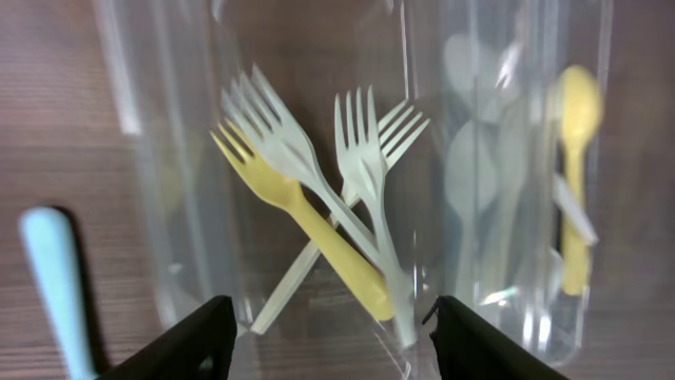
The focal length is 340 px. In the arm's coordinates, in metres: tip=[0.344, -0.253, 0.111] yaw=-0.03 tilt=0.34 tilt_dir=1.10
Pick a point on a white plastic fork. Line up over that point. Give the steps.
White plastic fork: pixel (360, 153)
Spot straight below the gripper: (308, 217)
Offset right in the picture ≈ 0.032 m
Offset up in the picture ≈ 0.039 m
Picture right, in the arm's axes = (cos(yaw), sin(yaw)) = (cos(-0.03), sin(-0.03)) = (1.000, -0.030)
Picture up, in the arm's axes = (-sin(yaw), cos(yaw)) = (0.030, 1.000)
Move = offset right * picture right + offset up * picture up = 0.032 * (1.000, -0.030) + 0.039 * (0.030, 1.000) = (0.033, 0.038) m
Target = tip + move = (0.344, -0.253) + (0.033, 0.038) = (0.377, -0.215) m
Length of the move = sqrt(0.033^2 + 0.038^2) = 0.050 m
Lined up to begin with (within 0.02 m)? 0.050 >= 0.02, so no
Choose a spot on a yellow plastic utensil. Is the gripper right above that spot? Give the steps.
Yellow plastic utensil: pixel (277, 189)
Spot straight below the gripper: (308, 217)
Offset right in the picture ≈ -0.019 m
Offset up in the picture ≈ 0.017 m
Picture right, in the arm's axes = (cos(yaw), sin(yaw)) = (cos(-0.03), sin(-0.03)) = (1.000, -0.030)
Picture up, in the arm's axes = (-sin(yaw), cos(yaw)) = (0.030, 1.000)
Move = offset right * picture right + offset up * picture up = -0.019 * (1.000, -0.030) + 0.017 * (0.030, 1.000) = (-0.018, 0.018) m
Target = tip + move = (0.344, -0.253) + (-0.018, 0.018) = (0.326, -0.235) m
Length of the move = sqrt((-0.018)^2 + 0.018^2) = 0.025 m
Lined up (within 0.02 m)? 0.025 >= 0.02, so no
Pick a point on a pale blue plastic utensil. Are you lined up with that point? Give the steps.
Pale blue plastic utensil: pixel (45, 230)
Spot straight below the gripper: (308, 217)
Offset right in the picture ≈ -0.145 m
Offset up in the picture ≈ -0.003 m
Picture right, in the arm's axes = (cos(yaw), sin(yaw)) = (cos(-0.03), sin(-0.03)) = (1.000, -0.030)
Picture up, in the arm's axes = (-sin(yaw), cos(yaw)) = (0.030, 1.000)
Move = offset right * picture right + offset up * picture up = -0.145 * (1.000, -0.030) + (-0.003) * (0.030, 1.000) = (-0.145, 0.001) m
Target = tip + move = (0.344, -0.253) + (-0.145, 0.001) = (0.199, -0.252) m
Length of the move = sqrt((-0.145)^2 + 0.001^2) = 0.145 m
Lined up (within 0.02 m)? 0.145 >= 0.02, so no
